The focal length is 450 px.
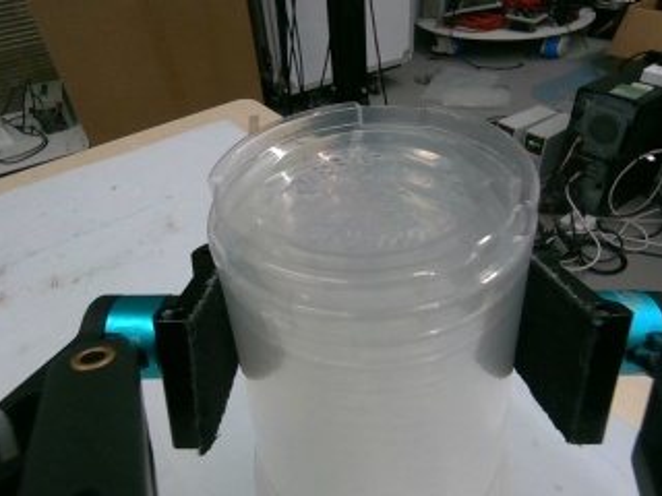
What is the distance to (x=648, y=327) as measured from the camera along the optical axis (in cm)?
7.2

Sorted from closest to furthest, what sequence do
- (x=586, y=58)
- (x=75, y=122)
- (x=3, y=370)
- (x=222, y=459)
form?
1. (x=222, y=459)
2. (x=3, y=370)
3. (x=75, y=122)
4. (x=586, y=58)

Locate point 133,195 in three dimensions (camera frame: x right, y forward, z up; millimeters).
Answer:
(-189, 426, 51)

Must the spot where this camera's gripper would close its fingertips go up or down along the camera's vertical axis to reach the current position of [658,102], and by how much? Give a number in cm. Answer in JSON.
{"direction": "up", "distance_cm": 38.0}

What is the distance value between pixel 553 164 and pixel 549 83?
36.15 inches

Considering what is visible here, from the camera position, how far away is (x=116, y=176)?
45.7cm

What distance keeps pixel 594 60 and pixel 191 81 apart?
6.724 feet

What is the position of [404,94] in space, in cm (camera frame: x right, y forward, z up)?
(36.6, 224.8, 77.0)

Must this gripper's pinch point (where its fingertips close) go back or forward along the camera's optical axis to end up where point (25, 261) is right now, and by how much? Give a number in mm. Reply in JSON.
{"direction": "forward", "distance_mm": 247}

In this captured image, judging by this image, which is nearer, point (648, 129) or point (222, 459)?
point (222, 459)

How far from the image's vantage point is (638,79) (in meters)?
1.212

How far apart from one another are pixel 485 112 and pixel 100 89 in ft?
5.211

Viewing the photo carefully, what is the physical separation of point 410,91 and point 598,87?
1.155 meters

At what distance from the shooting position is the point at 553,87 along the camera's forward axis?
2.159 m

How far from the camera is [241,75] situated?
1.862 meters

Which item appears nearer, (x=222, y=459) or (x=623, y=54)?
(x=222, y=459)

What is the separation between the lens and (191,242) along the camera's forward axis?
1.179 ft

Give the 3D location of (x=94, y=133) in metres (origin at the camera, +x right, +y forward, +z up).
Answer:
(-0.928, 1.736, 0.451)

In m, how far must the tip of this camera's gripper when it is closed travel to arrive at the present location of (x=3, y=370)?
0.277

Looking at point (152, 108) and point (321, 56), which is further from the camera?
point (321, 56)

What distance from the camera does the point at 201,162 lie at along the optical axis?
465 millimetres

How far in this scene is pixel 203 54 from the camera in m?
1.747

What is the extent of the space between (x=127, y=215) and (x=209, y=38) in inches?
61.71

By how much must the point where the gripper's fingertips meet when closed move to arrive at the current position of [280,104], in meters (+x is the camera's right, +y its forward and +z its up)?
(-0.240, 1.950, 0.668)

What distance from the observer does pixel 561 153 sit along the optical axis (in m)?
1.357

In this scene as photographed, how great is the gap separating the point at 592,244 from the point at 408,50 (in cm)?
145.6

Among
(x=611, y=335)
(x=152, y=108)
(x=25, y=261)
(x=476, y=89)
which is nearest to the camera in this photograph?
(x=611, y=335)
